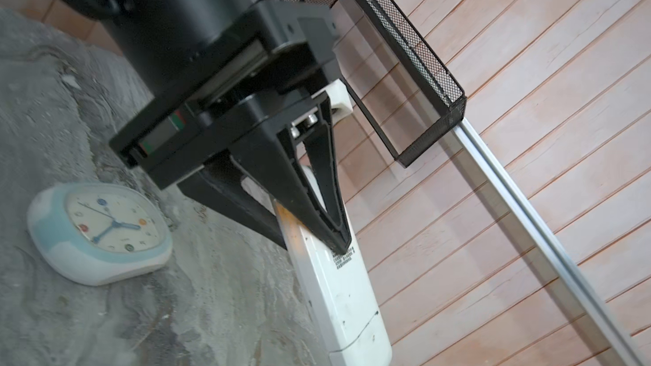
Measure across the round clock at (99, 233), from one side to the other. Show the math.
Physical span: about 9.3 cm
Edge pixels: (86, 183), (112, 281)
Apparent span = sqrt((112 - 86)^2 + (281 - 183)^2) = 101 px
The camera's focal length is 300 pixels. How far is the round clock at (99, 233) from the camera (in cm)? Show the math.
Distance from the camera = focal length * physical span / apparent span = 300 * 9.3 / 101 = 27.6 cm
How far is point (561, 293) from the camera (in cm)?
55.1
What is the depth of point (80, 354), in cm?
23.4
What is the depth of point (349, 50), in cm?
63.2
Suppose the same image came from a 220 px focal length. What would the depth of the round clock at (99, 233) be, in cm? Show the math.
Distance from the camera = focal length * physical span / apparent span = 220 * 9.3 / 101 = 20.3 cm
